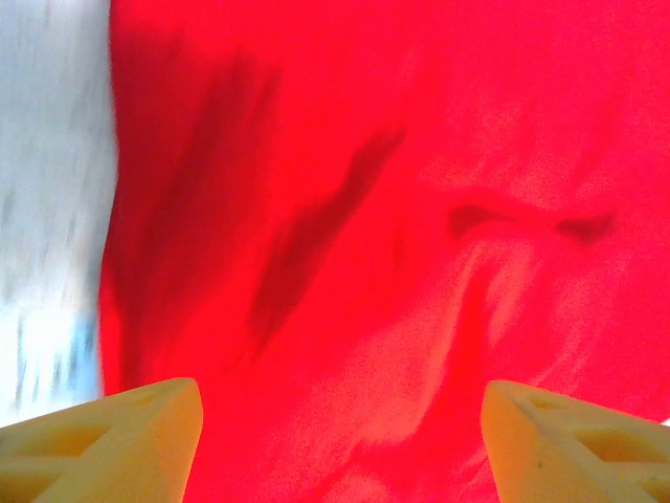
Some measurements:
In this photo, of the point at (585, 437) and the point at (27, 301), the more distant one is the point at (27, 301).
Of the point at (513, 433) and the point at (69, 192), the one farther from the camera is the point at (69, 192).
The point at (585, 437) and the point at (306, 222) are 0.129 meters apart.
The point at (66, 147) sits 0.153 meters from the camera.
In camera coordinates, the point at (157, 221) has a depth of 0.161 meters.
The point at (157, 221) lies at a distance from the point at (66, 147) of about 0.043 meters.
